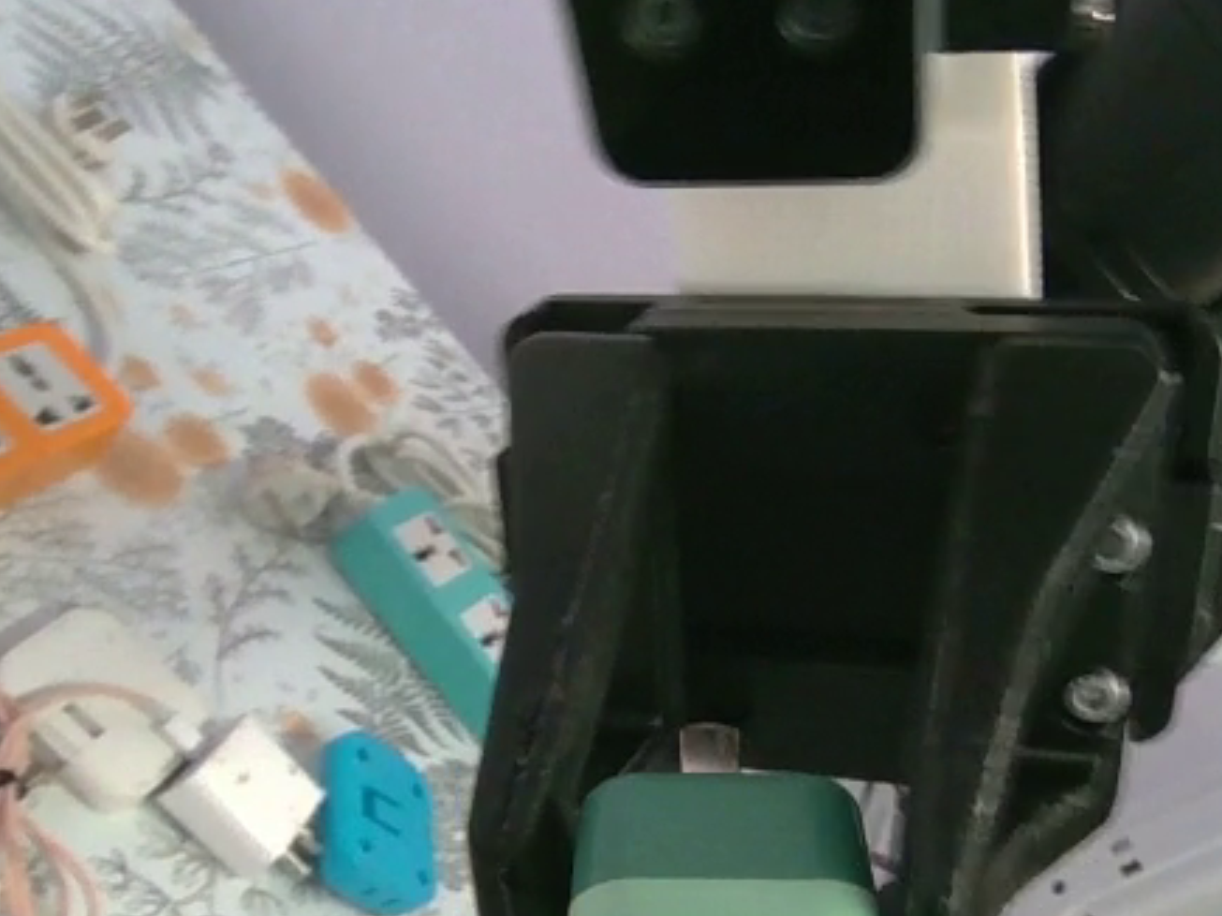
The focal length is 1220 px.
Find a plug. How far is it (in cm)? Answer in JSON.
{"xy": [242, 799], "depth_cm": 42.0}
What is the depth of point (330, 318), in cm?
67.4
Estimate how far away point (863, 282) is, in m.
0.168
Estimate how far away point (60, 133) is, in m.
0.537
